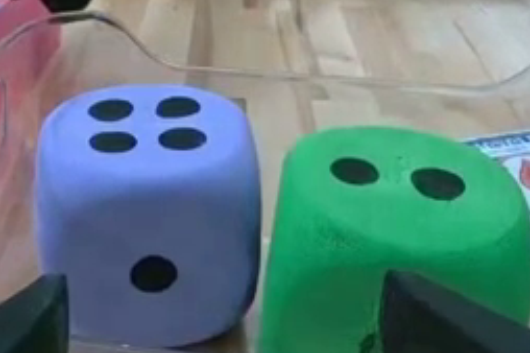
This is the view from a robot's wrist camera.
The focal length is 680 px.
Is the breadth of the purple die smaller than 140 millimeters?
Yep
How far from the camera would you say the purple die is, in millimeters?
231 millimeters
